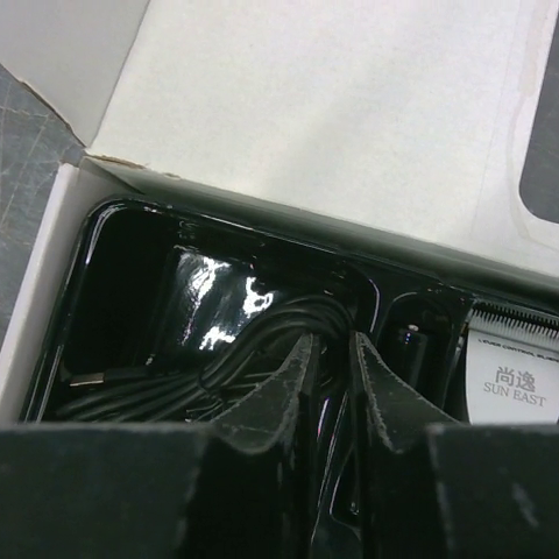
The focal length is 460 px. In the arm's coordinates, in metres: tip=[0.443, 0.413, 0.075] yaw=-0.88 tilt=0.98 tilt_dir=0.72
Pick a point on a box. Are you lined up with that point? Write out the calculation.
Box: pixel (370, 127)
Going straight down, the gripper lands at: (337, 343)
Gap right in the picture ~ 0.012 m
Gap up in the picture ~ 0.071 m
Picture right, in the arm's axes = (cos(yaw), sin(yaw)) = (cos(-0.88), sin(-0.88)) = (0.637, -0.771)
Picture up, in the arm's axes = (-sin(yaw), cos(yaw)) = (0.771, 0.637)
Move = gap right * picture right + gap up * picture up = 0.012 * (0.637, -0.771) + 0.071 * (0.771, 0.637) = (0.062, 0.036) m
Target = tip + move = (0.443, 0.413) + (0.062, 0.036) = (0.505, 0.449) m
Length of the move = sqrt(0.062**2 + 0.036**2) = 0.072 m
Lined up (within 0.02 m)? 0.072 >= 0.02, so no
